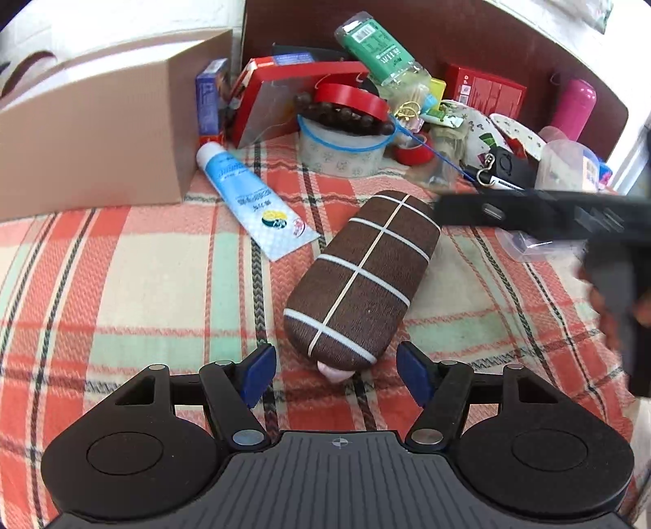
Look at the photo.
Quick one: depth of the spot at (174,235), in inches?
Around 8.1in.
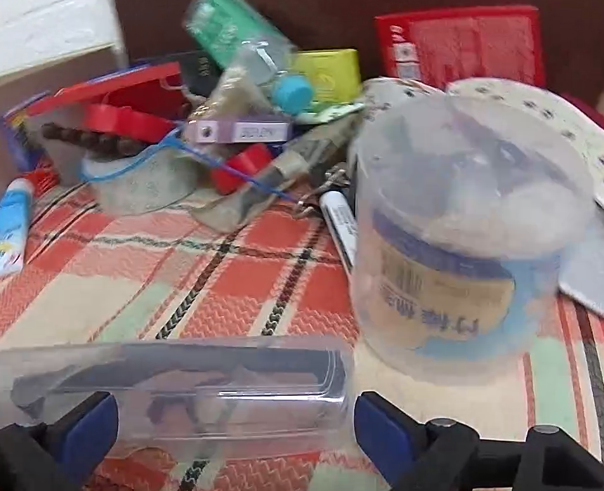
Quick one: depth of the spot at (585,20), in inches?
Around 13.2in.
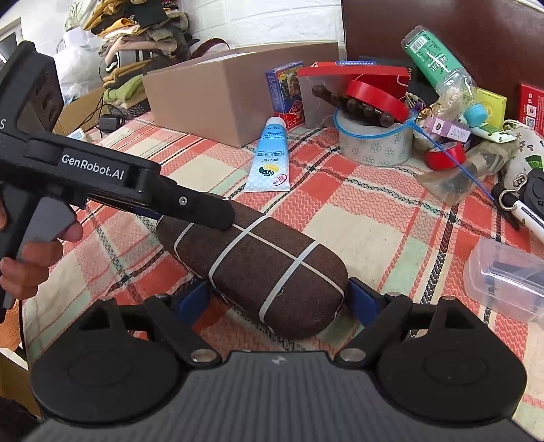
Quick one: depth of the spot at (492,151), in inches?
Around 7.9in.
